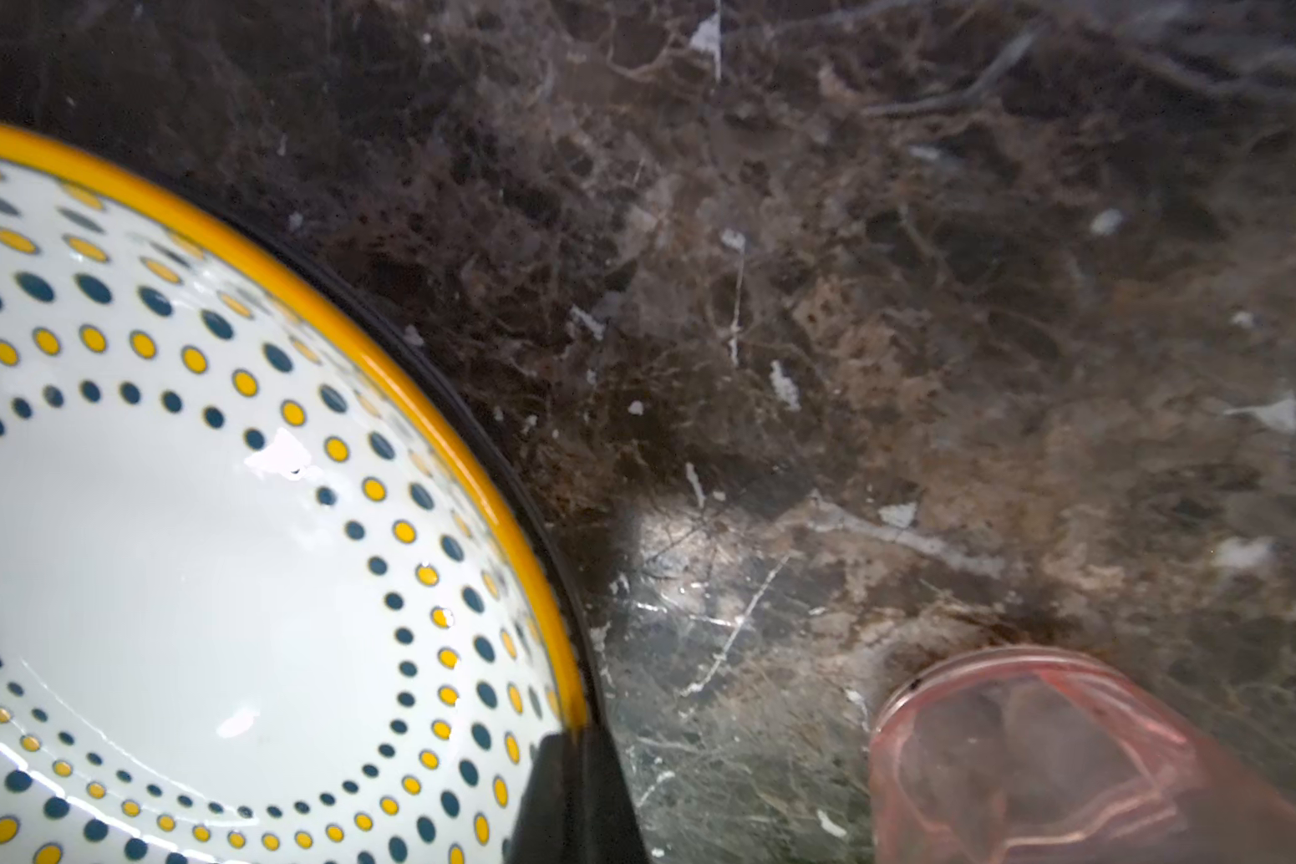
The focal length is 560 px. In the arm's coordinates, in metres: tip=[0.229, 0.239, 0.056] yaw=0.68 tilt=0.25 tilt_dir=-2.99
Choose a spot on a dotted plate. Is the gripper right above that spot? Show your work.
Dotted plate: pixel (168, 679)
Spot straight below the gripper: (612, 593)
Gap right in the image ≈ -0.110 m
Gap up in the image ≈ -0.023 m
Image right, in the arm's axes = (cos(yaw), sin(yaw)) = (cos(0.68), sin(0.68)) = (0.778, 0.629)
Image up, in the arm's axes = (-sin(yaw), cos(yaw)) = (-0.629, 0.778)
Move = gap right · image right + gap up · image up = -0.110 · (0.778, 0.629) + (-0.023) · (-0.629, 0.778) = (-0.071, -0.087) m
Goal = tip + move = (0.229, 0.239) + (-0.071, -0.087) = (0.158, 0.152) m
Distance to move = √((-0.071)² + (-0.087)²) = 0.112 m
Lined up (within 0.02 m)? 0.112 ≥ 0.02, so no
